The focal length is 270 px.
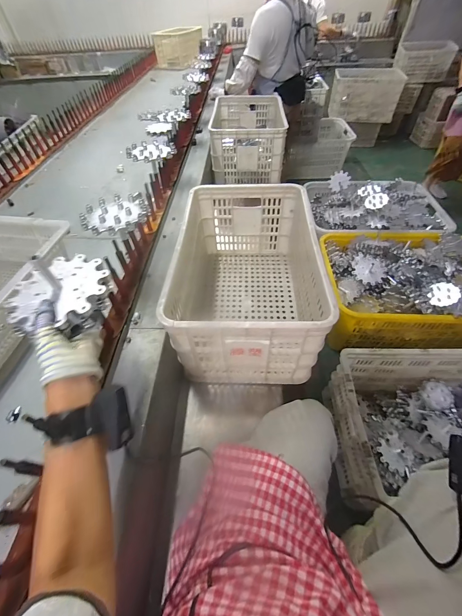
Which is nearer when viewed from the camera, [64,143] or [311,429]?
[311,429]

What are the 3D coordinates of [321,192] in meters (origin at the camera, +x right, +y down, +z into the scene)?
(0.611, -0.788, 1.735)

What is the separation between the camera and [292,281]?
2.987 feet

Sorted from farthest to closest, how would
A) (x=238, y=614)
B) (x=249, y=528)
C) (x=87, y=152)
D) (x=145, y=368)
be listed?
(x=87, y=152) > (x=145, y=368) > (x=249, y=528) > (x=238, y=614)

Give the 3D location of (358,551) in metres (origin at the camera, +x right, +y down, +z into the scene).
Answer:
(0.285, 0.540, 0.660)

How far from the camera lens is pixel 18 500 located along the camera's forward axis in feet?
1.489

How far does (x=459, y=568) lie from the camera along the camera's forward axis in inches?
14.76

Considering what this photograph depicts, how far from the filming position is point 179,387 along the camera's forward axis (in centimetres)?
69.8

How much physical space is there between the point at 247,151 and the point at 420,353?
107.4 cm

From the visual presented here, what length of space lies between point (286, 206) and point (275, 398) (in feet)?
1.914

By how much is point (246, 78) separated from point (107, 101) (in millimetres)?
866

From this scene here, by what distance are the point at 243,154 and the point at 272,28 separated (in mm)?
773

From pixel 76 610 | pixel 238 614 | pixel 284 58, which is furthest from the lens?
pixel 284 58

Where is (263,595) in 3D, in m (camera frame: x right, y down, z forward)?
(0.041, 0.368, 0.387)

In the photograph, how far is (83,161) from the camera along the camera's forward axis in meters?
1.120

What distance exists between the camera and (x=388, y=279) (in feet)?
3.978

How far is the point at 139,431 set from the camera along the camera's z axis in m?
0.498

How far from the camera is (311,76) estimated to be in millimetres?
1770

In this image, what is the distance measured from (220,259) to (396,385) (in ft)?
2.912

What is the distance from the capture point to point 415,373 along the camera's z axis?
110.3 centimetres

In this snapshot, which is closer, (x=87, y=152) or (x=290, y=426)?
(x=290, y=426)

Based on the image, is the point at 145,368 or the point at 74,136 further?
the point at 74,136

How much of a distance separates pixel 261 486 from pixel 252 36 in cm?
190.6
